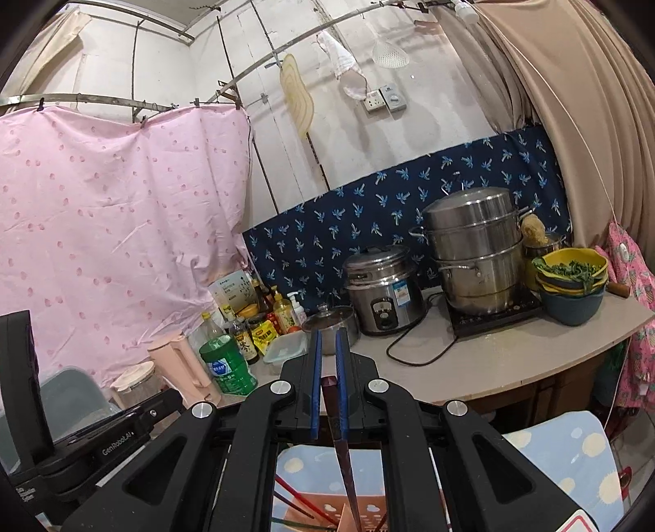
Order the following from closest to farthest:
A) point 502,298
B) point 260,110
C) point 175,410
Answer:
point 175,410 < point 502,298 < point 260,110

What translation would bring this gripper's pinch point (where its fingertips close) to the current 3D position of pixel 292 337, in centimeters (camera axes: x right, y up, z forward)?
(-13.3, -18.6, 76.2)

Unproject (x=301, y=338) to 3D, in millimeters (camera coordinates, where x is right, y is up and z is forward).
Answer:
(-94, -218, 849)

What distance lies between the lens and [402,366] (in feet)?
2.01

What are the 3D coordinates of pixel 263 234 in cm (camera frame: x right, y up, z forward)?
(-30.7, 19.1, 115.3)

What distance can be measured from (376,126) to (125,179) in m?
1.03

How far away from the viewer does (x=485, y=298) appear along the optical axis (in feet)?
1.88

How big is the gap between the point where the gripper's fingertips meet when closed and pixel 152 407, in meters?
0.14

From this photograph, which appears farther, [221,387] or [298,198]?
[298,198]

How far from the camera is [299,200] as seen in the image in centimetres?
115.4

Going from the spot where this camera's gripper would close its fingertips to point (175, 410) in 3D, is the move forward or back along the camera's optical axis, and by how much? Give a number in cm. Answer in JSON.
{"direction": "forward", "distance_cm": 2.8}

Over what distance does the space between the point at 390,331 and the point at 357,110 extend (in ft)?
3.04

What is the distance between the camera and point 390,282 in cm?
74.3

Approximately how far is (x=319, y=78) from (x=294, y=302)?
1.08 meters

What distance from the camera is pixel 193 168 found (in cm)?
88.6

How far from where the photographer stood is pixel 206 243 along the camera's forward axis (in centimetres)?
96.6

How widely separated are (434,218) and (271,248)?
779 mm

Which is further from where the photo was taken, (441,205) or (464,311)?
(464,311)

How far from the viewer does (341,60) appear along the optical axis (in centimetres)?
67.6

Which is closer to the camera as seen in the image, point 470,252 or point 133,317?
point 470,252

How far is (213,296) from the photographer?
1.02 metres

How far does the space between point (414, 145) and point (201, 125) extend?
94.5 cm

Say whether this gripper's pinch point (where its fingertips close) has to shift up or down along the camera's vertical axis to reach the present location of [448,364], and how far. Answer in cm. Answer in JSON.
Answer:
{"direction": "down", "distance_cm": 18.1}

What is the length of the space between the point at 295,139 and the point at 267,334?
34.99 inches

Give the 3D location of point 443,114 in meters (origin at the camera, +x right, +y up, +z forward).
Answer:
(0.486, 0.686, 0.847)

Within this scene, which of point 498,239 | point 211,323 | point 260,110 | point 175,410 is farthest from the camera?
point 260,110

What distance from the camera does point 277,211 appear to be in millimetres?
1205
